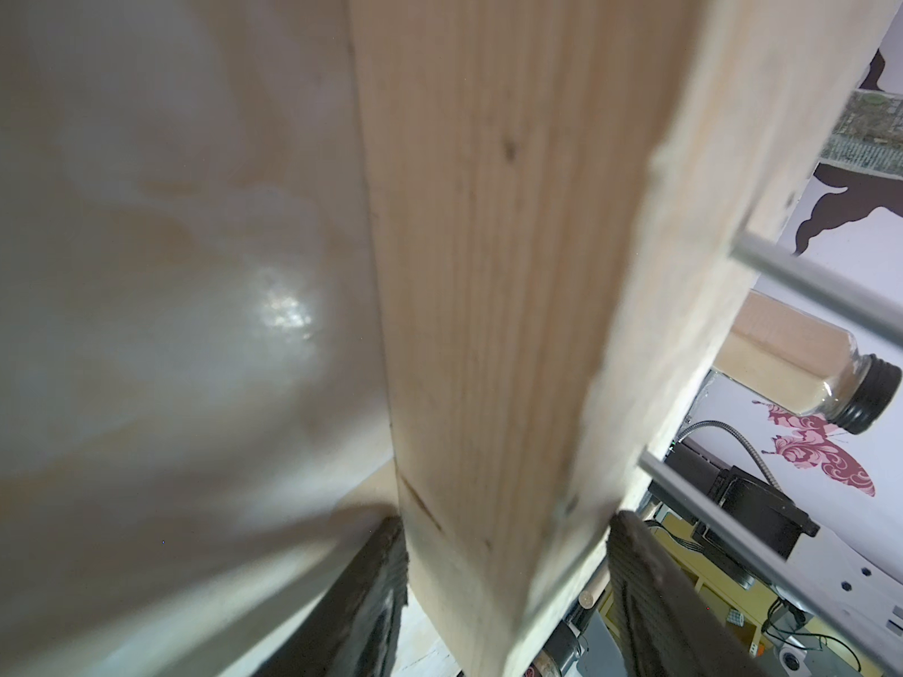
[request] Is the herb jar at 902,137 beyond where the jaws end up after a 20 centimeters advance along their pointing direction?
1. No
2. Yes
[reply] 2
[request] From what the wrist cam shows, up or down to be dead-on the herb jar at 902,137?
1. down
2. up
[reply] 2
